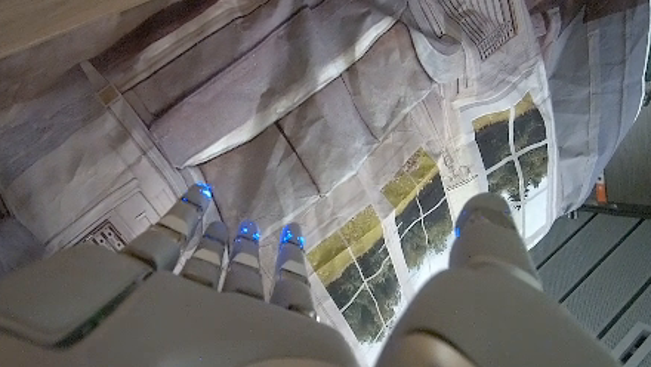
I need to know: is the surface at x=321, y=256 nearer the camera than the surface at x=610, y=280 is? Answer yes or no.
Yes
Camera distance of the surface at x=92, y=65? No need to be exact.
44 centimetres
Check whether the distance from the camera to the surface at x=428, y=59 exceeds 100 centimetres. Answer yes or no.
No
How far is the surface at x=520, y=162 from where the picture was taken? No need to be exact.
86 centimetres
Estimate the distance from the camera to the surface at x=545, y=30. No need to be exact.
94 centimetres
